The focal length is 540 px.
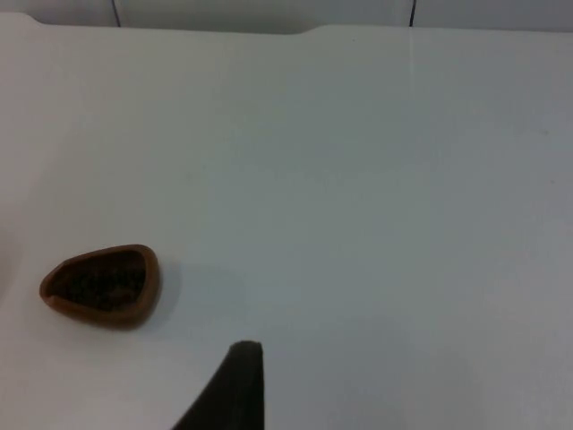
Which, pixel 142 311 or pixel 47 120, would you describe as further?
pixel 47 120

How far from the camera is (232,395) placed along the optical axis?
0.302ft

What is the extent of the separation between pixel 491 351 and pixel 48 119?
50.9 cm

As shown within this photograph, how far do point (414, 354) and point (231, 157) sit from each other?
0.901ft

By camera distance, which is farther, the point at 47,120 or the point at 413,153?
the point at 47,120

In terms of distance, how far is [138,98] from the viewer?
63.6 centimetres

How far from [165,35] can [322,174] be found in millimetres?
330

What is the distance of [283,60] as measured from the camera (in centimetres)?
68.3

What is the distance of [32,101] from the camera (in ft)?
2.080

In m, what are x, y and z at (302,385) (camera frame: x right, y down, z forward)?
(0.012, 0.115, 0.405)

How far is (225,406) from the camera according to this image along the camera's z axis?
8.8cm

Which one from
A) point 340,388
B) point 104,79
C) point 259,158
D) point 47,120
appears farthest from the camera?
point 104,79

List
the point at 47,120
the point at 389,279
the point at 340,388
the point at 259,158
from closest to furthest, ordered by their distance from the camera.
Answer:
the point at 340,388
the point at 389,279
the point at 259,158
the point at 47,120

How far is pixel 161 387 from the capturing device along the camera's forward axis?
0.407 m

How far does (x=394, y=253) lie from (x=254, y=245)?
125mm

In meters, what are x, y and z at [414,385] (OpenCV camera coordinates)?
(0.095, 0.114, 0.404)

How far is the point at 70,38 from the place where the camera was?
720 millimetres

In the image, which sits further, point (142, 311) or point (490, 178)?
point (490, 178)

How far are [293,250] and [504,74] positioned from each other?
0.365 metres

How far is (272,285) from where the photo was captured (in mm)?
463

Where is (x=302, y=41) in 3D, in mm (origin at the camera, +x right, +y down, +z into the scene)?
(22, -245, 709)

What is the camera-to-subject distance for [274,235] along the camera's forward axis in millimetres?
499

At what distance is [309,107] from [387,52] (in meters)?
0.148
